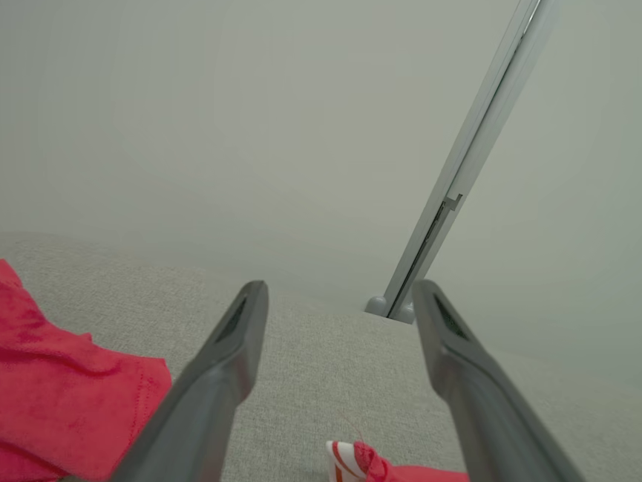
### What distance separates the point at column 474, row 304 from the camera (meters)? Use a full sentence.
In camera coordinates, the point at column 474, row 304 has a depth of 0.778 m.

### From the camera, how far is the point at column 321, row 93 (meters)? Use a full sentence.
Seen from the camera, the point at column 321, row 93 lies at a depth of 0.633 m.

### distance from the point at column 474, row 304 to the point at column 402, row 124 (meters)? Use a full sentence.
The vector from the point at column 474, row 304 to the point at column 402, row 124 has a length of 0.418 m.

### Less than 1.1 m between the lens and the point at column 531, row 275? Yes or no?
Yes.

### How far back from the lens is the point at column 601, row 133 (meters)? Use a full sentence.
Measured from the camera, the point at column 601, row 133 is 0.644 m away.

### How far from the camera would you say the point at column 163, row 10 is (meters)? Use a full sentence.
Along the camera's viewing axis, the point at column 163, row 10 is 0.591 m out.

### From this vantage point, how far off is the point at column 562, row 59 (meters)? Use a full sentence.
The point at column 562, row 59 has a depth from the camera of 0.608 m.

